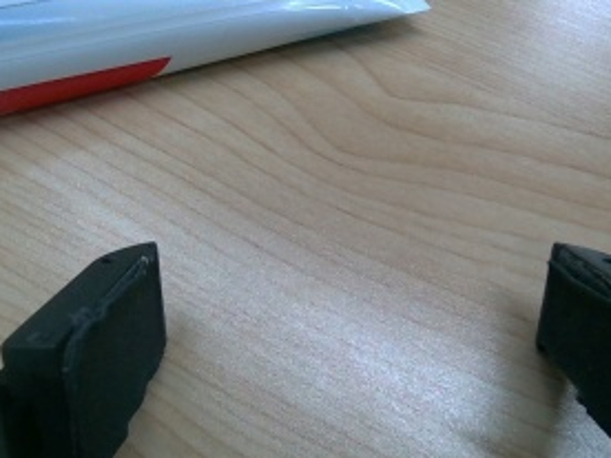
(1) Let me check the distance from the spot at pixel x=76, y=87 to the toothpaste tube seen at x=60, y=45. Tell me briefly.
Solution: Approximately 0.012 m.
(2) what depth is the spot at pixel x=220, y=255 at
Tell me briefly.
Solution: Looks like 0.114 m.
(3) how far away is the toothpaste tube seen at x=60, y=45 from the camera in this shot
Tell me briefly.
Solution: About 0.121 m from the camera.
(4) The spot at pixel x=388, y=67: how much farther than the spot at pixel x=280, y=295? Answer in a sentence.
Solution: That's about 0.036 m.
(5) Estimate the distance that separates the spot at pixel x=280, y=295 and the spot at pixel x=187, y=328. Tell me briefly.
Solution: Estimated: 0.022 m.
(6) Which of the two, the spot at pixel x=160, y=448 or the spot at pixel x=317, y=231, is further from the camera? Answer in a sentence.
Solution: I think the spot at pixel x=317, y=231.
